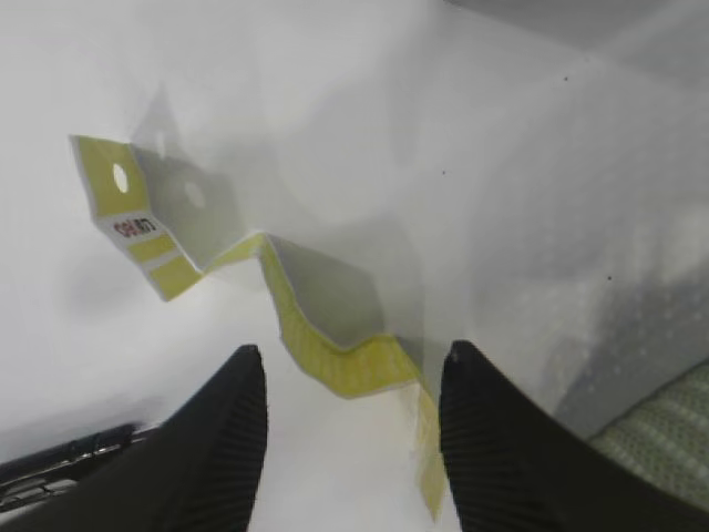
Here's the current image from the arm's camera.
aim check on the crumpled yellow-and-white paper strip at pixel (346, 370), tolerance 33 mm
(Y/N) Y
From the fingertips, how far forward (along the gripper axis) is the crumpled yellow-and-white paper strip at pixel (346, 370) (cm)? Roughly 2.5 cm
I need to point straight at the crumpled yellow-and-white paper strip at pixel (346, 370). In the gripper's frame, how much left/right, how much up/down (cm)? 0.1 cm to the left; 2.2 cm down
